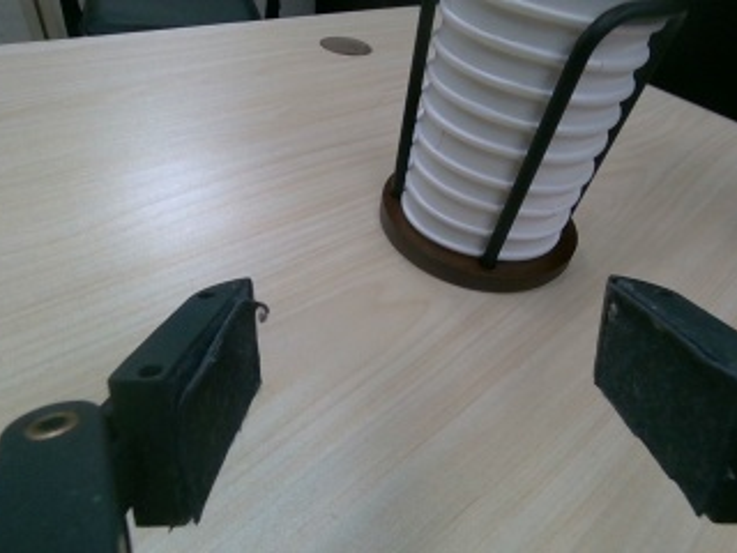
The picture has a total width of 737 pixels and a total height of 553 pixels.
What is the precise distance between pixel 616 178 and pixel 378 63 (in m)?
0.23

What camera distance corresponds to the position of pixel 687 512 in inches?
6.70

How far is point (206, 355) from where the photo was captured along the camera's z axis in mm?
76

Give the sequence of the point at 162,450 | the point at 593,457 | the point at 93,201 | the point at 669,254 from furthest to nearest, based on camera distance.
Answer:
the point at 669,254 > the point at 93,201 > the point at 593,457 > the point at 162,450

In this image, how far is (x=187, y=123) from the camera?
31.8 cm

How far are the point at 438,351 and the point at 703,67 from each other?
60.1cm

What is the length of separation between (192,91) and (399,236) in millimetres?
205

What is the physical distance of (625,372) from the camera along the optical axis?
89 mm

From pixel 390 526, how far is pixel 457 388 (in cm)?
6.0

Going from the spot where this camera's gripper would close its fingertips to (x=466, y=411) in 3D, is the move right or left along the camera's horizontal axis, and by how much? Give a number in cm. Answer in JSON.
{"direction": "right", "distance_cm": 2.5}

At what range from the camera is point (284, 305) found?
0.708ft

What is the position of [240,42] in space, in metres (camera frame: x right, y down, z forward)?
(-0.110, -0.201, 0.431)

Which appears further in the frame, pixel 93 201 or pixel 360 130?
pixel 360 130

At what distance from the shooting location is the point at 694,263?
28.2 centimetres

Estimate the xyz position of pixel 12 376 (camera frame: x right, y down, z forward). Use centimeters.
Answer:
(-12.4, 3.5, 17.5)

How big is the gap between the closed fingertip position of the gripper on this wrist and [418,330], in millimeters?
104

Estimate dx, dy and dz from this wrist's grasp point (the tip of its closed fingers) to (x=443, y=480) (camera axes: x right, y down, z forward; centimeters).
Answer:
(1.3, 6.1, 5.5)

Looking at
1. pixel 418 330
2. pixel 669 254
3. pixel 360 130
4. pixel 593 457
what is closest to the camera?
pixel 593 457

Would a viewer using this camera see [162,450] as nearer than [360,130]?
Yes

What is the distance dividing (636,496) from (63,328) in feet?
0.72

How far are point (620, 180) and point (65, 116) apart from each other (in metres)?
0.36

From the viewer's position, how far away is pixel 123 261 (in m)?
0.22

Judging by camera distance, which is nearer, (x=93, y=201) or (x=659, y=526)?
(x=659, y=526)

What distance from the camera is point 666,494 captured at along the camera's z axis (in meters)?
0.17

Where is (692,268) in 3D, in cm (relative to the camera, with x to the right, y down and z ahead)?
(18.3, -0.5, 27.7)

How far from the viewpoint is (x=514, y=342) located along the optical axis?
21.8 centimetres

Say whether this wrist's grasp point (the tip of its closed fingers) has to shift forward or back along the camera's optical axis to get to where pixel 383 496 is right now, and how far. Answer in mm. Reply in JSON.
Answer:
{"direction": "forward", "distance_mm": 48}
